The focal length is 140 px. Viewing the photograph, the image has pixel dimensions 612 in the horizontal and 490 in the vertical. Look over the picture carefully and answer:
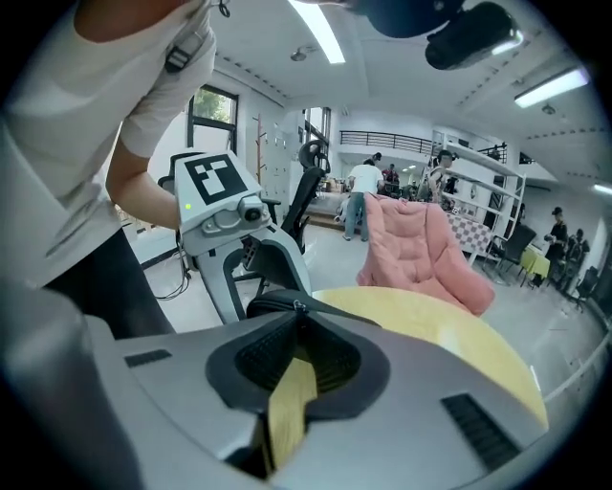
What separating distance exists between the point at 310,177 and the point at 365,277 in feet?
2.124

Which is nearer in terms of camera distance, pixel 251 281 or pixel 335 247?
pixel 251 281

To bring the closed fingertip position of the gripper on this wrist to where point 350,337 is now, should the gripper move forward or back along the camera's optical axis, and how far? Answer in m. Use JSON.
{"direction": "back", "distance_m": 0.042}

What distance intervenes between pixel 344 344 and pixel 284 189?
3.202 meters

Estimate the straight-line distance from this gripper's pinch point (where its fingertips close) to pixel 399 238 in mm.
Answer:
941

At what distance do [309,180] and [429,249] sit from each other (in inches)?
34.66

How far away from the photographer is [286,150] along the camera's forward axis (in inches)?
110.75

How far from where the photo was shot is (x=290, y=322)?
0.093 metres

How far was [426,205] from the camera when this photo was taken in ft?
2.708

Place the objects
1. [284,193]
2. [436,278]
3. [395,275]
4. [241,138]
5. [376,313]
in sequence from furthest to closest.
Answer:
[284,193]
[241,138]
[436,278]
[395,275]
[376,313]

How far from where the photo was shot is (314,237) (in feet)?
8.143

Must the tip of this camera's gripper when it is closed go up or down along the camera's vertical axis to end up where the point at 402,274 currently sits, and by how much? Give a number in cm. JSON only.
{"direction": "down", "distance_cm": 8.8}

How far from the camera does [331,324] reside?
8.0 cm

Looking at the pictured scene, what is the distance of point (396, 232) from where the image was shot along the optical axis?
813 millimetres

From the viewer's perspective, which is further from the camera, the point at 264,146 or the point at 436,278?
the point at 264,146

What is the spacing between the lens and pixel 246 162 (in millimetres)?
2281

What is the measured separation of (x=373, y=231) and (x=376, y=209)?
155 mm

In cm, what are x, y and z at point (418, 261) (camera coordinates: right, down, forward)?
(72.8, 12.5, 77.6)

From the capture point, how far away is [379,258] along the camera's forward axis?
0.618 m

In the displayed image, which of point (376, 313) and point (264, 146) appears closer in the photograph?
point (376, 313)

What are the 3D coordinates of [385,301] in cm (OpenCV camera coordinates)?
(15.7, 11.6, 24.6)

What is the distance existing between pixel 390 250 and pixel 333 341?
2.786 ft

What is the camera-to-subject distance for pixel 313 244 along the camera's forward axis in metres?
2.267

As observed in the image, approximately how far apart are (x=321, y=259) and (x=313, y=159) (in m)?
1.357

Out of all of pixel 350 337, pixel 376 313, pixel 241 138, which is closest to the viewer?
pixel 350 337

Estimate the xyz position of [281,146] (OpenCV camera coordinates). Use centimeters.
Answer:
(-48.2, -197.9, 263.5)

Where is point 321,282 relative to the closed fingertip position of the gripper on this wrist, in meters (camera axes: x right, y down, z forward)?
(0.189, 0.384, 1.403)
